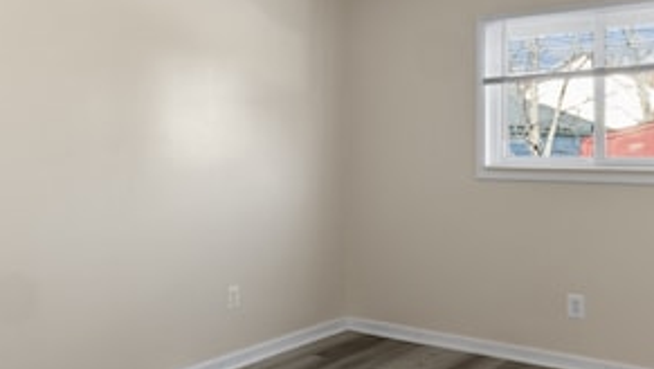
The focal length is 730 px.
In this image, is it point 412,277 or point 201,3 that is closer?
point 201,3

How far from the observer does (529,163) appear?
4465mm

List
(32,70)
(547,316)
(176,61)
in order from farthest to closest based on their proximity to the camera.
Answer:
(547,316) → (176,61) → (32,70)

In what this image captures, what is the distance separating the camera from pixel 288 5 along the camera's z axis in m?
4.47

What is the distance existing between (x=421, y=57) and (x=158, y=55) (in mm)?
1848

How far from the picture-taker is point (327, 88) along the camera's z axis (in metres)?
4.85

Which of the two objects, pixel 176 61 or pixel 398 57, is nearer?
pixel 176 61

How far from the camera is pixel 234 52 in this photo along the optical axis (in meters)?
4.05

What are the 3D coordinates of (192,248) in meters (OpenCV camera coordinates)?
(-0.71, 0.33, 3.81)

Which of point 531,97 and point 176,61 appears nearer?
point 176,61

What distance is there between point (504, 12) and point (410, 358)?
2.07 m

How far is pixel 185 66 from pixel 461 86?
1.76 m

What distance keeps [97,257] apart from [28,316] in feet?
1.41

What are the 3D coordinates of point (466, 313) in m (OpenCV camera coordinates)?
(0.80, 0.76, 4.64)

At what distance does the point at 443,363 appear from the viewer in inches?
171

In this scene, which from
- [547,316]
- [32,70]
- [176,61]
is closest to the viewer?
[32,70]

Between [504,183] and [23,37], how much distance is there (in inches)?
112

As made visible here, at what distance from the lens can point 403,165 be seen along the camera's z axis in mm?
4819

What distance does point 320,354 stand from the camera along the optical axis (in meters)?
4.43

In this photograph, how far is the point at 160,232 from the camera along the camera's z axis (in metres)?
3.61

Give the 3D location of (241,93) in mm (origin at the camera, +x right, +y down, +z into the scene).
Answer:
(-494, -521, 4127)

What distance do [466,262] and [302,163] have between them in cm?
114

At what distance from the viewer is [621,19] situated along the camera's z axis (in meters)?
4.17
